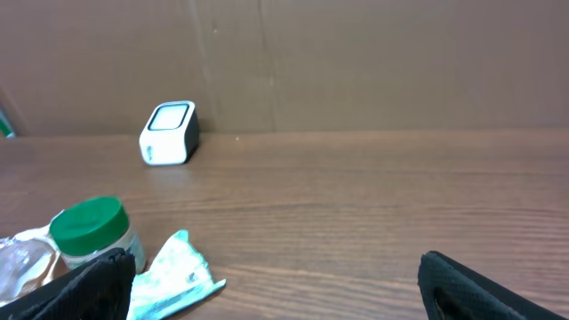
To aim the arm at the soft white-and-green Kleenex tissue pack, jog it 0.10 m to the left and 0.15 m down.
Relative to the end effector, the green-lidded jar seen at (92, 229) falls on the left.
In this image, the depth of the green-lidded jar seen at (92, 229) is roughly 0.27 m.
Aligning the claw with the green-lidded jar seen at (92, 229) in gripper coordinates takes 0.18 m to the left and 0.10 m down.
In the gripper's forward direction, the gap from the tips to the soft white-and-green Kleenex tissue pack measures 0.13 m.
